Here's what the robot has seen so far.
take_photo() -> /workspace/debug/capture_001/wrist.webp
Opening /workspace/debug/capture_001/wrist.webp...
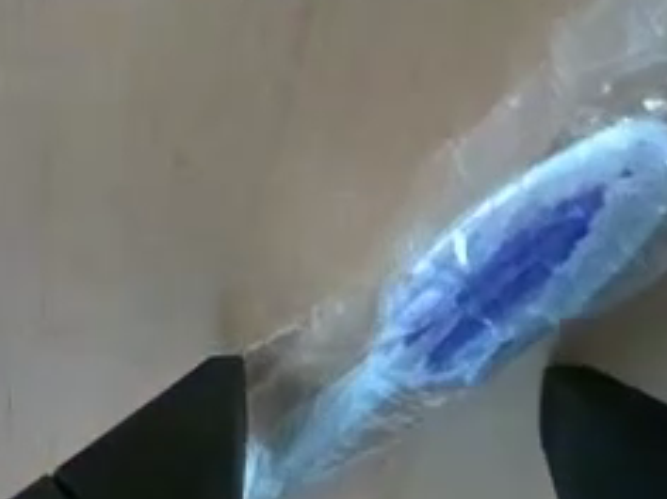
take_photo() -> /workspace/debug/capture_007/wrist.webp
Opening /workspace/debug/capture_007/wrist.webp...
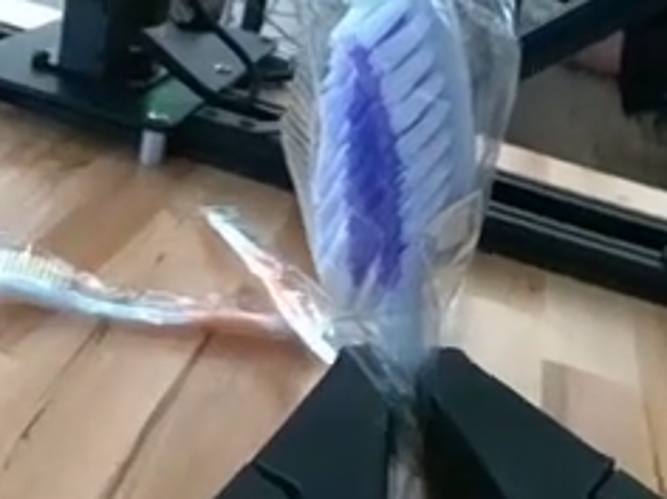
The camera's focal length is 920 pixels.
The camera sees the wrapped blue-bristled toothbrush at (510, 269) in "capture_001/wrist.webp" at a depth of 93 mm.
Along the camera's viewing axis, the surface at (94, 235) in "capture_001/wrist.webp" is 99 mm out.
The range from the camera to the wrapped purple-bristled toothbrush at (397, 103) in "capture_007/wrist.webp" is 96 mm.
